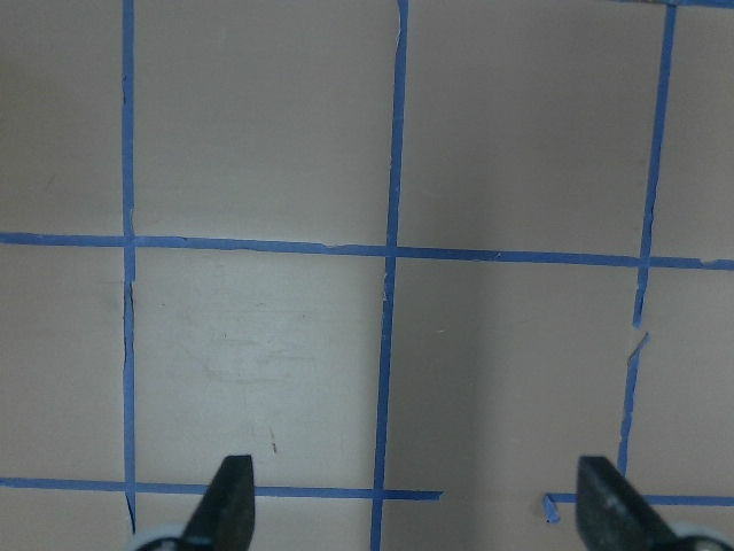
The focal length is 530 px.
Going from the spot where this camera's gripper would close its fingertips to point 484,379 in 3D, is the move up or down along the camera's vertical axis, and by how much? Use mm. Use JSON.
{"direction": "down", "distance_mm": 41}

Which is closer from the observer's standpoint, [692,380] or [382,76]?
[382,76]

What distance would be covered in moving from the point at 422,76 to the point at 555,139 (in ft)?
0.443

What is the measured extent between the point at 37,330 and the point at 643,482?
60.6 cm

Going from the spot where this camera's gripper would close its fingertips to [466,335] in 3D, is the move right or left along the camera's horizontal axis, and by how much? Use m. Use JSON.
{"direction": "right", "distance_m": 0.079}

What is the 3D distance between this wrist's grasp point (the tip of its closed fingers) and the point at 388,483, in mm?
391

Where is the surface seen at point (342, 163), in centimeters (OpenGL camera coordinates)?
(-2.5, 10.4, -48.6)

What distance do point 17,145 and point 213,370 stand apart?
0.876 feet

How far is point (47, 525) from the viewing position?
51.6cm

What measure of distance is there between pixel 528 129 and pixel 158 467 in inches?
18.65

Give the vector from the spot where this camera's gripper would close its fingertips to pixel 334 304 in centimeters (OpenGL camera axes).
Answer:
(-4.6, 3.2, -34.0)

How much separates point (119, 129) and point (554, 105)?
0.393 m

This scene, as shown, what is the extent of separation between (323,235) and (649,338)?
0.329 metres

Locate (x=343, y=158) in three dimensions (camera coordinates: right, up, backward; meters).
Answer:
(-0.024, 0.108, -0.486)

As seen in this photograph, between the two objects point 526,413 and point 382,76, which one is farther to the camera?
point 526,413

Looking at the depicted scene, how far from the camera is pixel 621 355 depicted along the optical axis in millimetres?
515

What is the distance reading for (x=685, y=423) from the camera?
526mm

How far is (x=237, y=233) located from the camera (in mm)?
490

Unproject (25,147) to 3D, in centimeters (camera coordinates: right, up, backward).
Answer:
(-30.8, 11.7, -47.5)

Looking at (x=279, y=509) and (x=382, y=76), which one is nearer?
(x=382, y=76)

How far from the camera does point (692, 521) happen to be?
0.539 m

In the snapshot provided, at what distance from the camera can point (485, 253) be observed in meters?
0.500

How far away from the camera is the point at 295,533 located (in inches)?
20.69

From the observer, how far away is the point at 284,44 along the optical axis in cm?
47.2

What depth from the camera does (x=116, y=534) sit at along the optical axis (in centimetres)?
52.0
